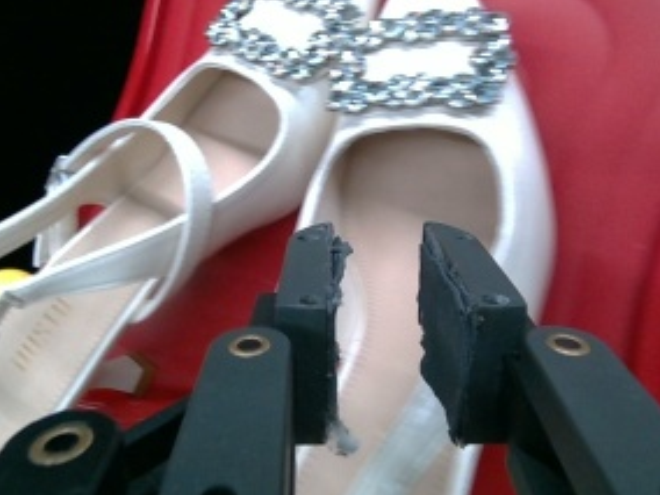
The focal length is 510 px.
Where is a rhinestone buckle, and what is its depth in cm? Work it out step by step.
Position in the image: (477, 26)
Endpoints: (338, 63), (515, 56)
Size in pixels = √((515 − 338)² + (63 − 56)²) = 177 px
Physical size ≈ 6.0 cm
Depth = focal length × physical size ÷ size in pixels = 510 × 6.0 ÷ 177 = 17.3 cm
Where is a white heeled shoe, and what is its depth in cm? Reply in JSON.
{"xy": [433, 152], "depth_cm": 18.5}
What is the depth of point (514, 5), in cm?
19.0
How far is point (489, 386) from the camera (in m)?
0.079
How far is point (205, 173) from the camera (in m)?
0.166
